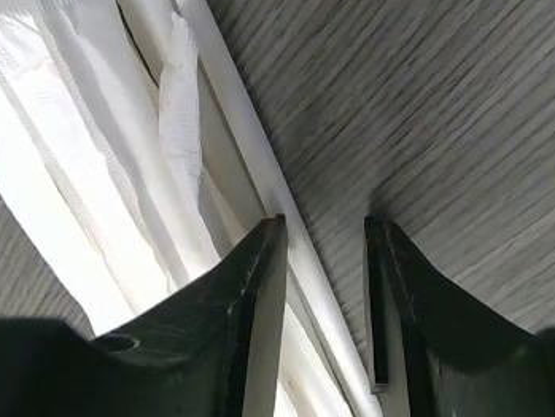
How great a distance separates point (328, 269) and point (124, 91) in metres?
0.068

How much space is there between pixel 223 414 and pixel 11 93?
99 mm

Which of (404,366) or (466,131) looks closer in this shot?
(404,366)

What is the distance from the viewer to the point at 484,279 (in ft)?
0.493

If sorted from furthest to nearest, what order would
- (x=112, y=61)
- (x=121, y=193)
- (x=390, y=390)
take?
(x=121, y=193) > (x=112, y=61) > (x=390, y=390)

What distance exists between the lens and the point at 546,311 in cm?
15.1

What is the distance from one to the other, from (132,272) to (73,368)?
131mm

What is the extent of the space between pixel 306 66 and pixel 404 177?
0.034 meters

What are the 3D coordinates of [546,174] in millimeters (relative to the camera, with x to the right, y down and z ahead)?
(57, -7, 127)

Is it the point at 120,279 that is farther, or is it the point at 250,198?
the point at 120,279

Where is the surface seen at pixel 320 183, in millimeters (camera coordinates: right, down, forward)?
(10, -6, 147)

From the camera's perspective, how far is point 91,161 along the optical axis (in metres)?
0.146

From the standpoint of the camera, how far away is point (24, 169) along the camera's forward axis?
16.1 centimetres

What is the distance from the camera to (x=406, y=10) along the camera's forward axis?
4.51 inches

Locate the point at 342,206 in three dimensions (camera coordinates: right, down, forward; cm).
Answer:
(1.6, -0.1, 14.9)

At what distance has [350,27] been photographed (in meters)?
0.120

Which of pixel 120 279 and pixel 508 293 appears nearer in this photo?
pixel 508 293

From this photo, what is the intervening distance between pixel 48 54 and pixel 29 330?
4.12 inches

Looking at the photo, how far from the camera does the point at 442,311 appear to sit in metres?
0.089

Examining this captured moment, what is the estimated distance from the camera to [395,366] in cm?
9.6

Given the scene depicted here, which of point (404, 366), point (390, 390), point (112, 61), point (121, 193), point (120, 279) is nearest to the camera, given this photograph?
point (404, 366)

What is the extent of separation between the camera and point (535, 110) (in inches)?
4.69

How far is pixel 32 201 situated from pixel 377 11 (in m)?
0.105
